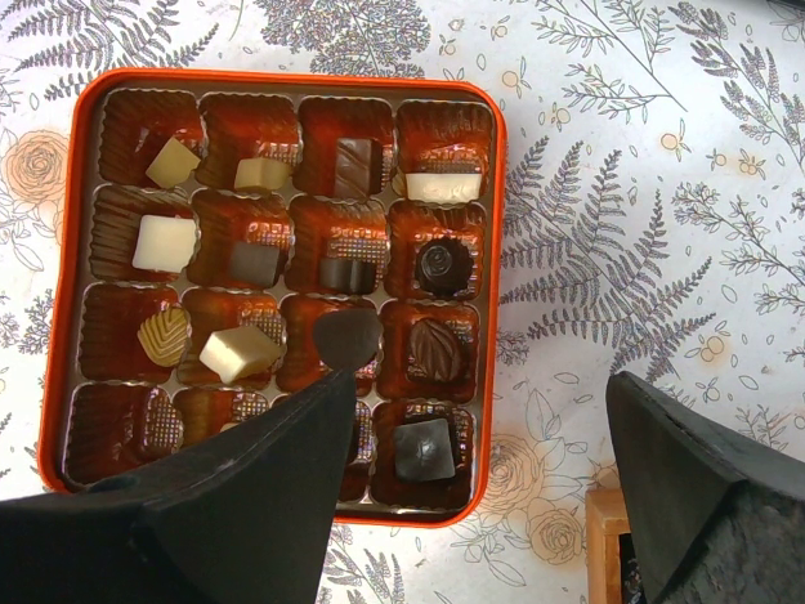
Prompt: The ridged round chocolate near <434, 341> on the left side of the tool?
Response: Yep

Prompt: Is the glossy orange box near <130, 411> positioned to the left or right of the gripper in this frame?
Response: left

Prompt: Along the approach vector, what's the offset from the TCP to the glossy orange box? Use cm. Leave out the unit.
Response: 4.9

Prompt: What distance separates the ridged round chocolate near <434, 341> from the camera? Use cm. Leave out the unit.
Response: 26.6

